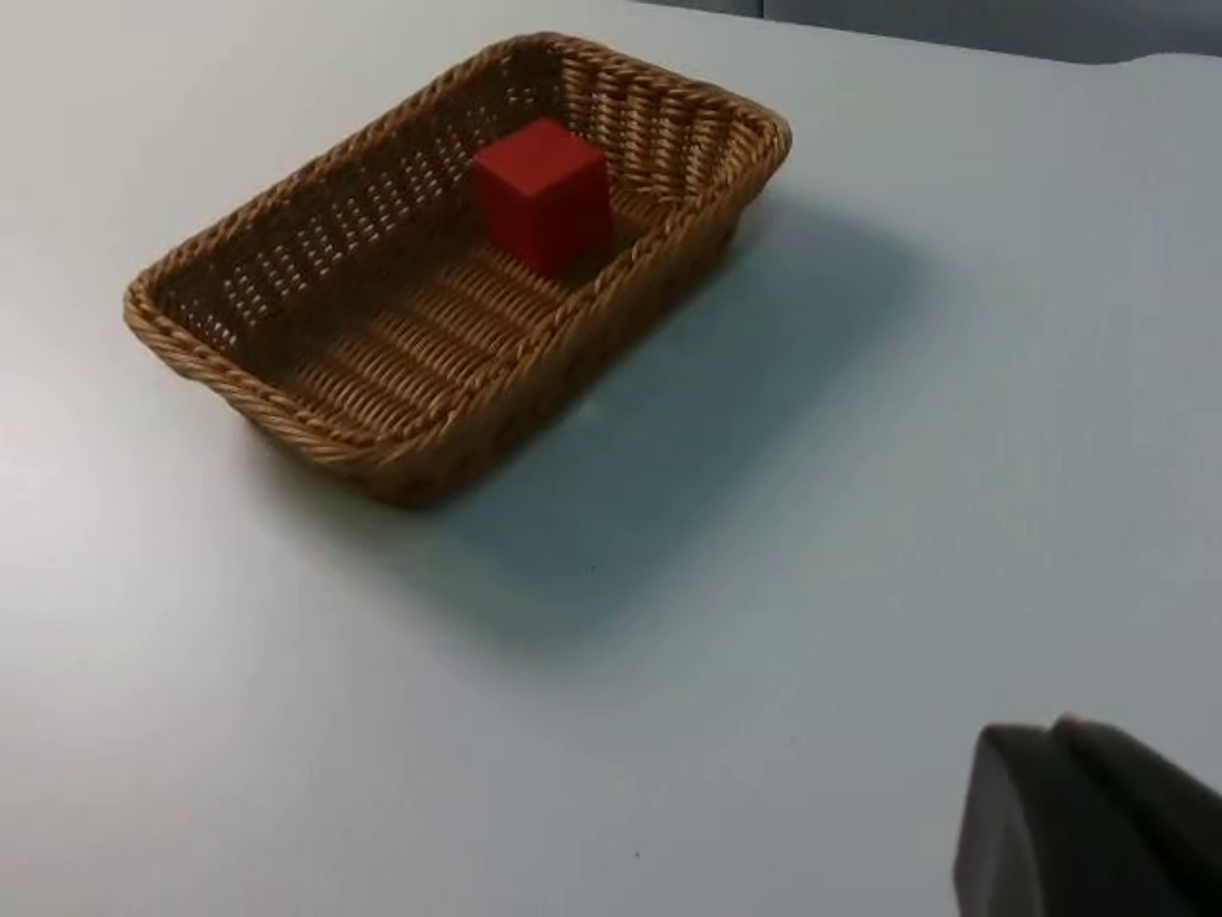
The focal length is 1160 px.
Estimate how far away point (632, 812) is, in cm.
42.1
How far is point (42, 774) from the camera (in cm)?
45.7
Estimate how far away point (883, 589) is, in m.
0.473
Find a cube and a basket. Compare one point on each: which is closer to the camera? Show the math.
Cube: pixel (545, 191), depth ≈ 58.6 cm
Basket: pixel (287, 411), depth ≈ 48.7 cm
Compare the depths: 48.7 < 58.6
Answer: basket
